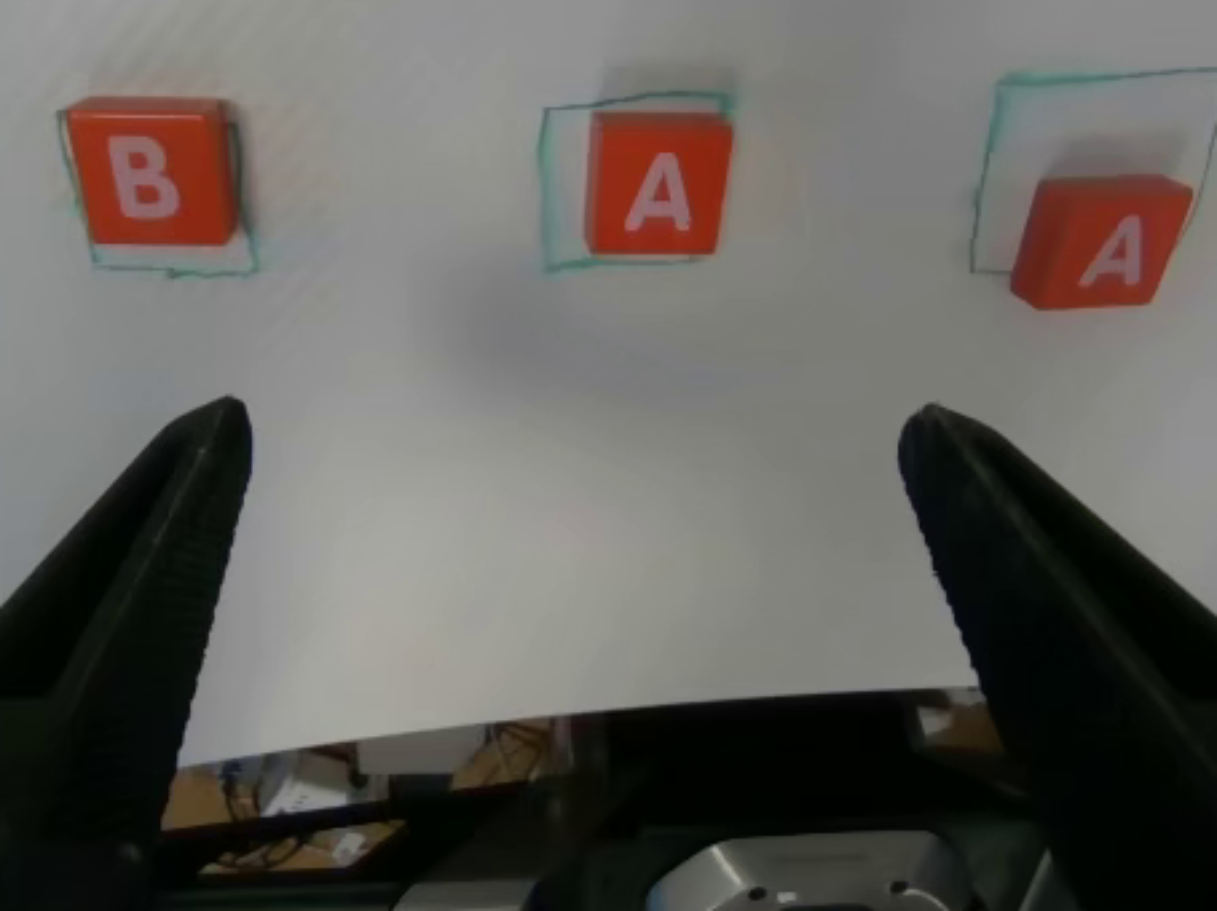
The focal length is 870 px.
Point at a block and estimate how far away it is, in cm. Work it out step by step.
Location: (1103, 226)
Opposite edges: (1099, 176), (1103, 302)
Span in the image = √((1103 - 1099)² + (302 - 176)²) = 126 px
Actual span ≈ 3.0 cm
Depth = focal length × actual span / span in the image = 870 × 3.0 / 126 = 20.7 cm
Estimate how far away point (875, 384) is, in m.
0.241
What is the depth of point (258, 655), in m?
0.283
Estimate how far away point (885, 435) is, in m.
0.251
